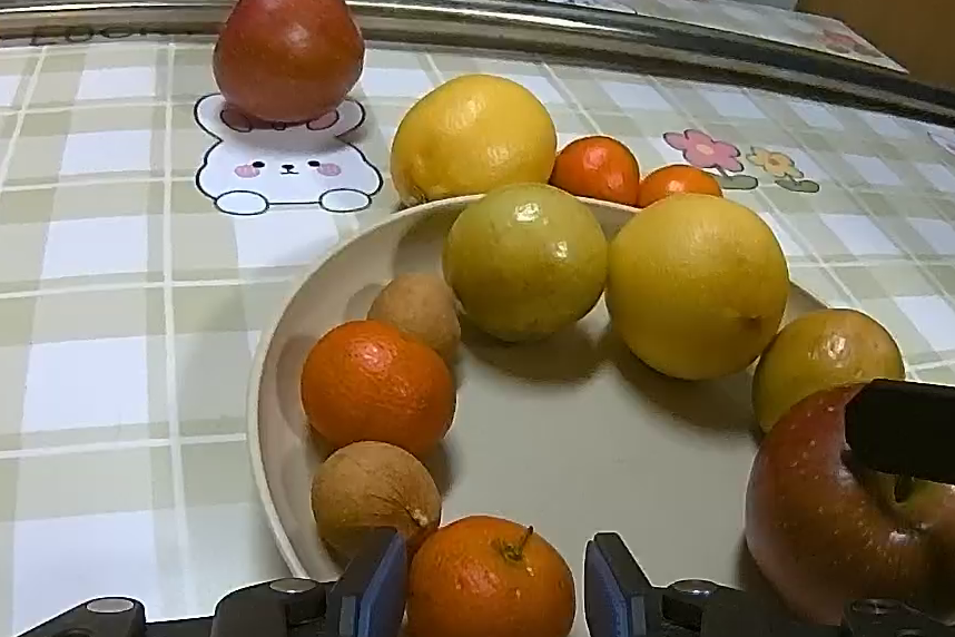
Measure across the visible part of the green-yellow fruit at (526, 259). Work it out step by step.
Real size ≈ 4.1 cm
Opposite edges: (489, 194), (565, 326)
Size in pixels = √((565 - 489)² + (326 - 194)²) = 152 px
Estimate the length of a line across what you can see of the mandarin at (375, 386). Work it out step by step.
Real size ≈ 3.5 cm
Opposite edges: (300, 380), (454, 394)
Size in pixels = √((454 - 300)² + (394 - 380)²) = 155 px
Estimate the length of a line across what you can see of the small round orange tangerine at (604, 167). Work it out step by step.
Real size ≈ 2.9 cm
Opposite edges: (555, 159), (639, 174)
Size in pixels = √((639 - 555)² + (174 - 159)²) = 85 px
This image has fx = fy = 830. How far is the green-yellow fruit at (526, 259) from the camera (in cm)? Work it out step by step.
Distance = focal length · real size / size in pixels = 830 · 4.1 / 152 = 22.4 cm
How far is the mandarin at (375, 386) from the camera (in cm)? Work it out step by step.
Distance = focal length · real size / size in pixels = 830 · 3.5 / 155 = 18.7 cm
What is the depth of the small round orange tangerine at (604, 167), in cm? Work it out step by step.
Distance = focal length · real size / size in pixels = 830 · 2.9 / 85 = 28.3 cm
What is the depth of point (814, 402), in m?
0.175
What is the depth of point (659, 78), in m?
0.438
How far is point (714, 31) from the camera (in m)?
0.446
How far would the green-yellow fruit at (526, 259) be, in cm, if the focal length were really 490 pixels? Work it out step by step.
Distance = focal length · real size / size in pixels = 490 · 4.1 / 152 = 13.2 cm
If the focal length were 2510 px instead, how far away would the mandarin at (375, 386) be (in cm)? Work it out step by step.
Distance = focal length · real size / size in pixels = 2510 · 3.5 / 155 = 56.7 cm
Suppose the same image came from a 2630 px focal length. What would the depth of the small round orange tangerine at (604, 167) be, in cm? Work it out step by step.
Distance = focal length · real size / size in pixels = 2630 · 2.9 / 85 = 89.7 cm
